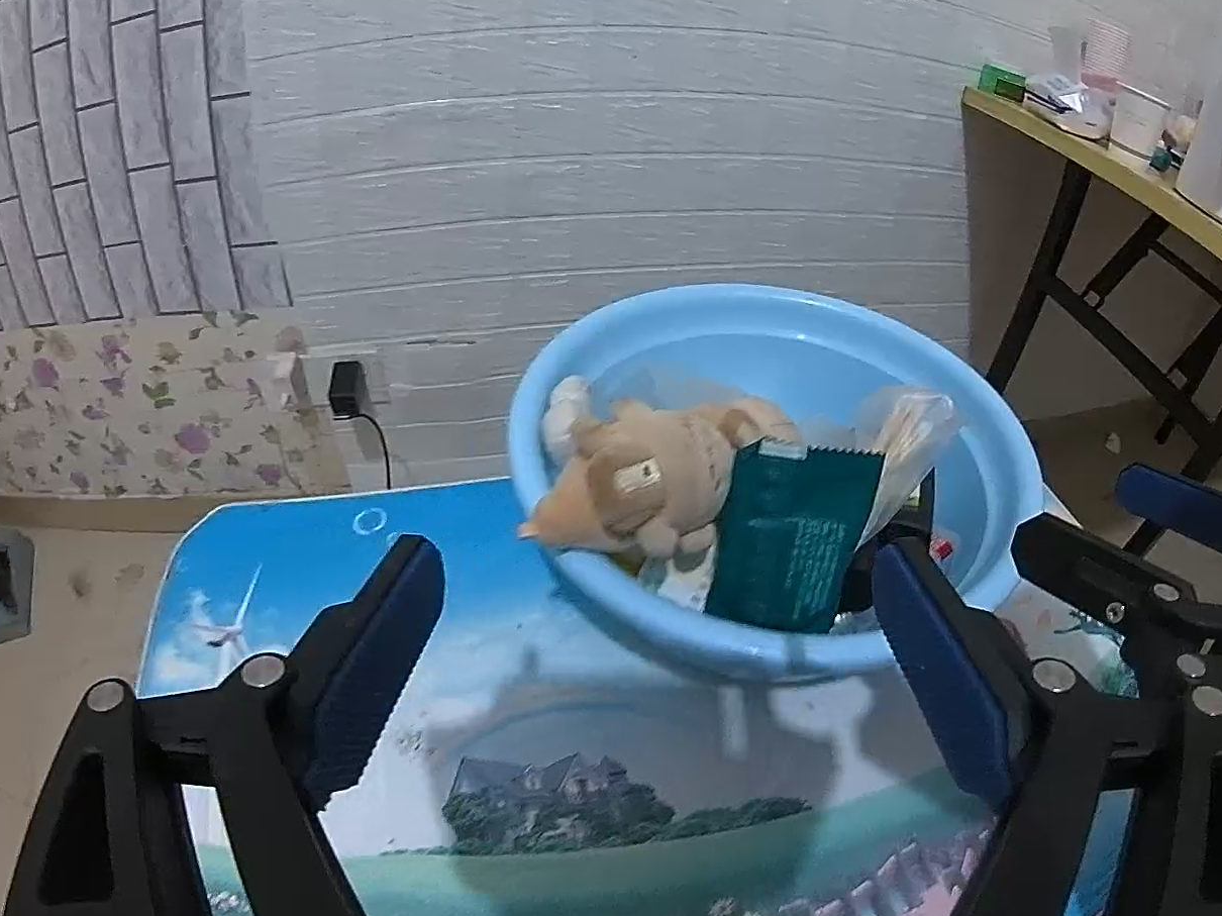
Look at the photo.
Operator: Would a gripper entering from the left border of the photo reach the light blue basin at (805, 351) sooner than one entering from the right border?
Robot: no
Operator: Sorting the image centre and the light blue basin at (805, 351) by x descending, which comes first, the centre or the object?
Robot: the object
